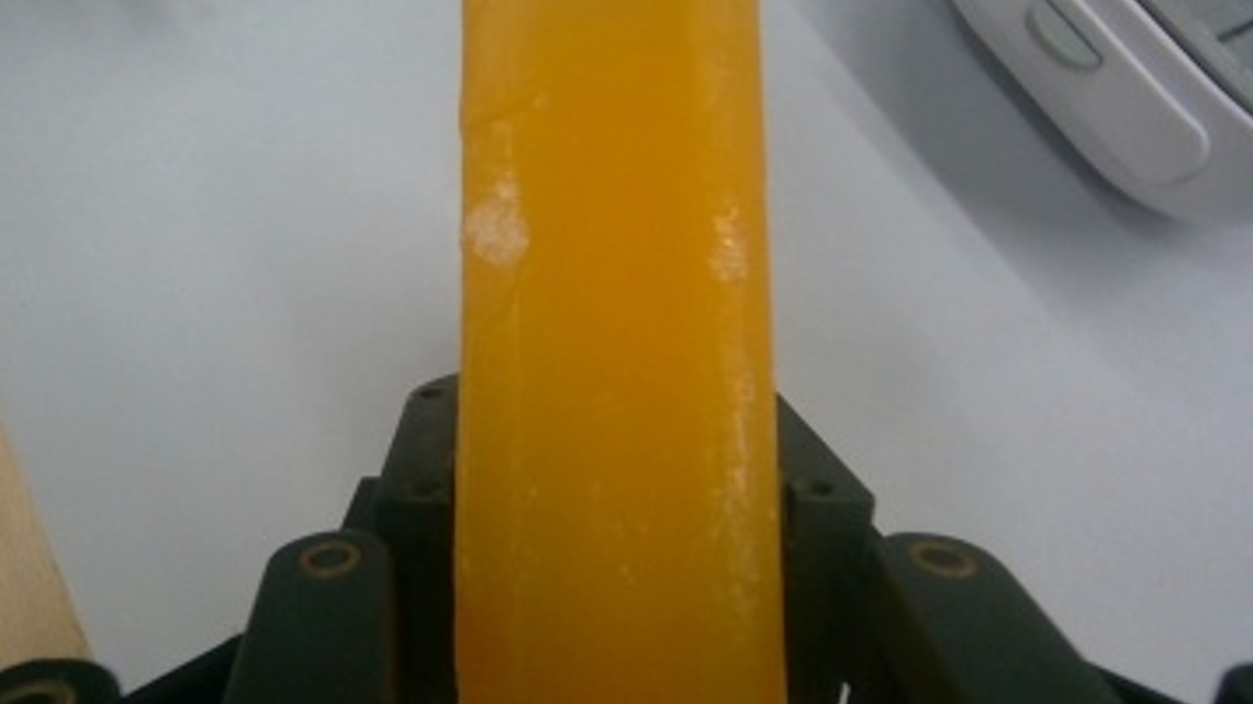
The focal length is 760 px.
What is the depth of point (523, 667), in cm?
7.0
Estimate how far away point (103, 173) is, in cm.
20.9
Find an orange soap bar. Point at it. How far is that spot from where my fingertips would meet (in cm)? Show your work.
Where the fingertips would meet: pixel (583, 436), depth ~ 11.2 cm
Orange soap bar: pixel (621, 579), depth ~ 7.0 cm
Ahead = object depth - fingertip depth = 7.0 - 11.2 = -4.2 cm
Right of the fingertips ~ 0.0 cm
Down from the fingertips ~ 1.1 cm
Distance = sqrt(ahead**2 + right**2 + down**2) = sqrt((-4.2)**2 + 0.0**2 + 1.1**2) = 4.3 cm
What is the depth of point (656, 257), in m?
0.07
